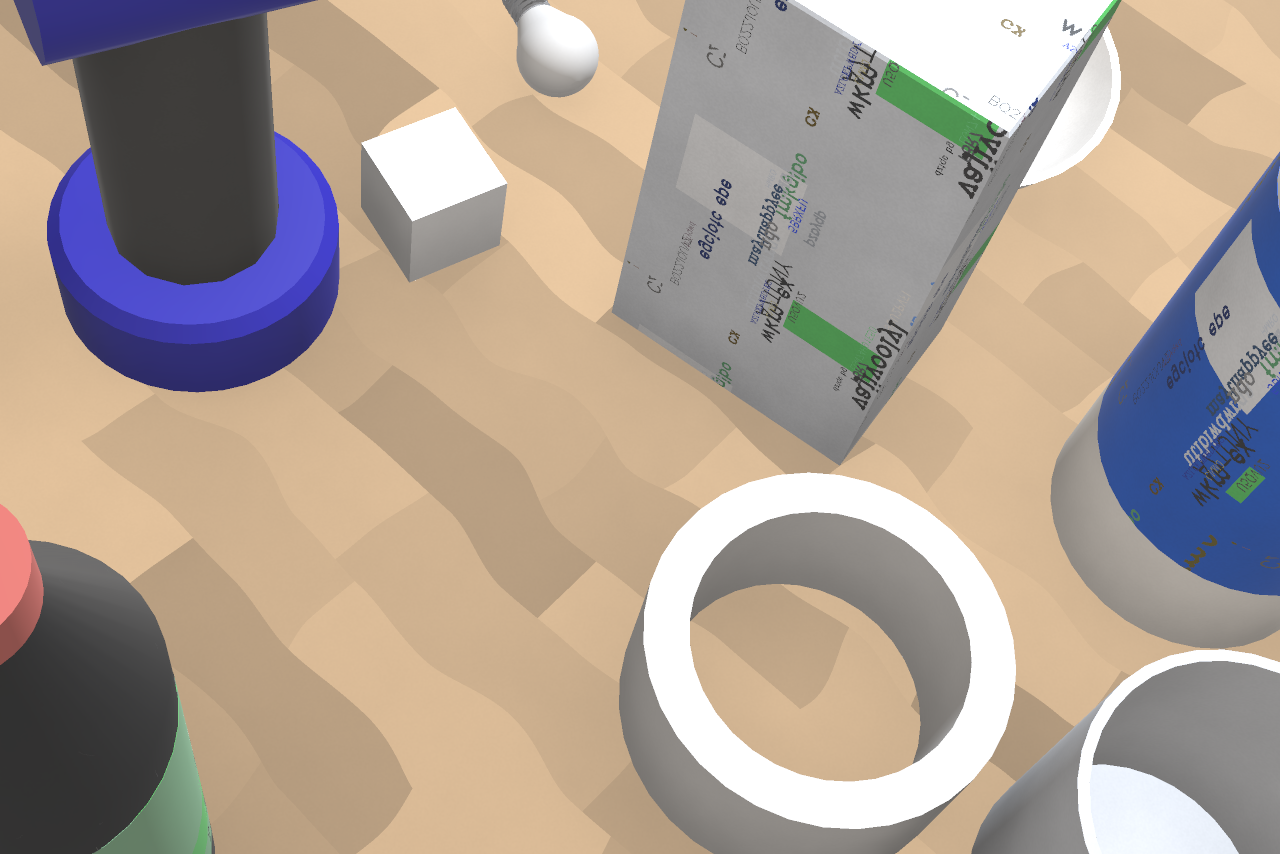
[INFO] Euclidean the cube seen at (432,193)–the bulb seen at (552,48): 0.078 meters
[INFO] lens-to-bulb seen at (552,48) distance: 0.570 meters
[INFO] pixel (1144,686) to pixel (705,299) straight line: 0.171 meters
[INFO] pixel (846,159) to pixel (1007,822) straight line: 0.178 meters
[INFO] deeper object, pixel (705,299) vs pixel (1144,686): pixel (705,299)
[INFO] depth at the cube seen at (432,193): 0.525 meters
